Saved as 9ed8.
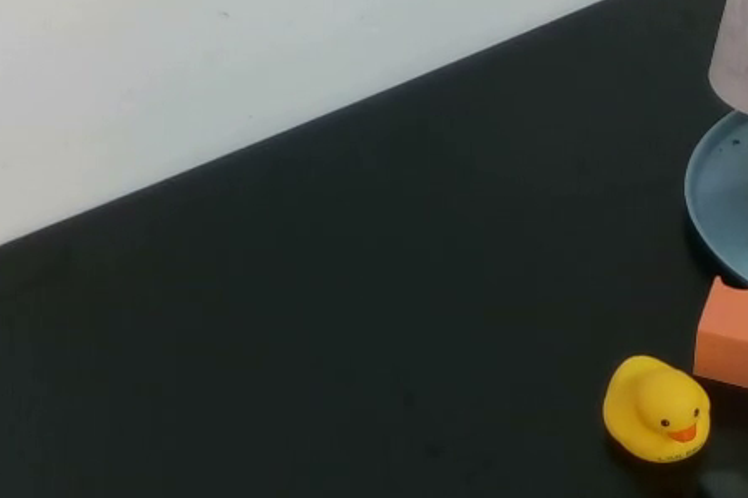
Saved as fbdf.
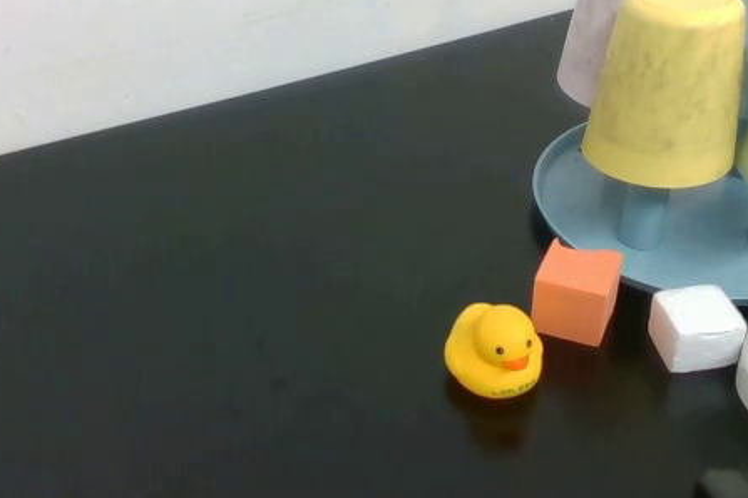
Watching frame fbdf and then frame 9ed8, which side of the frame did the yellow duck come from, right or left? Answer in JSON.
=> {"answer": "left"}
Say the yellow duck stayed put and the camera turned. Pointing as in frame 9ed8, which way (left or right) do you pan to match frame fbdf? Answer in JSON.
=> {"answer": "right"}
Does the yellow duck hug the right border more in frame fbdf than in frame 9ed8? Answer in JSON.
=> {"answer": "no"}
